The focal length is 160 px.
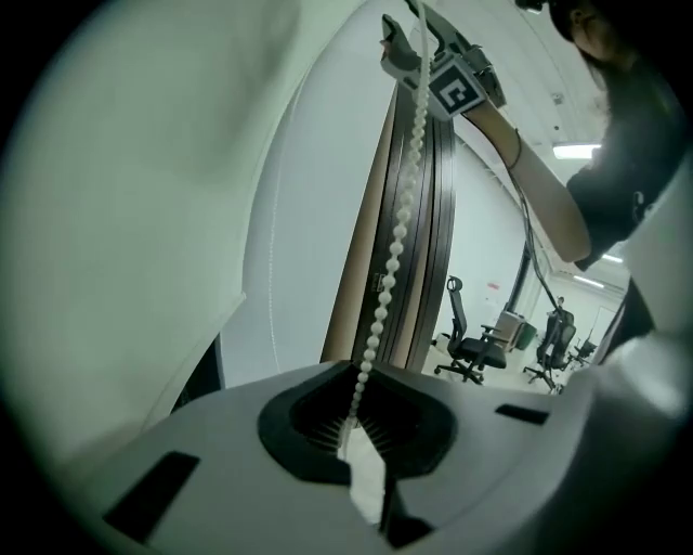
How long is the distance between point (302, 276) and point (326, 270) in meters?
0.052

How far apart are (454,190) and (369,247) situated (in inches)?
20.65

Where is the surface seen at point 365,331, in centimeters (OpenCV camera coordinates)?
(5.2, 16.3, 48.9)

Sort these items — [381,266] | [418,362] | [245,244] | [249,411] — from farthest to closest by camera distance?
[418,362] > [381,266] > [245,244] > [249,411]

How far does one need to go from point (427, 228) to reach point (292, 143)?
539mm

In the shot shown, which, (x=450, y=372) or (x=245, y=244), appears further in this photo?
(x=450, y=372)

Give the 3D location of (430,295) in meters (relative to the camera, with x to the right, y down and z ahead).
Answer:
(0.362, 0.075, 0.677)

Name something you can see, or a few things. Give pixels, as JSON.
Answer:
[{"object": "bead chain", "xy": [395, 248]}]

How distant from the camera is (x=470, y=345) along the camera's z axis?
1.360 meters

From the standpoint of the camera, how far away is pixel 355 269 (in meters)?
0.420

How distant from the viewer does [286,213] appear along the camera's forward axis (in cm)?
28.1

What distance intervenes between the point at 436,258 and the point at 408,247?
163 millimetres

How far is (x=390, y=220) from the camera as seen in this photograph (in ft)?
1.405

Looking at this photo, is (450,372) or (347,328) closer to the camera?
(347,328)

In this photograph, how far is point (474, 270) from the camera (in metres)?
2.072

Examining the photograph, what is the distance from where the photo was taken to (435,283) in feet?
2.197

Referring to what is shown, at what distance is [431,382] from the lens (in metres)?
0.067

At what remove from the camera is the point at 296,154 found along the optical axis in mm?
255
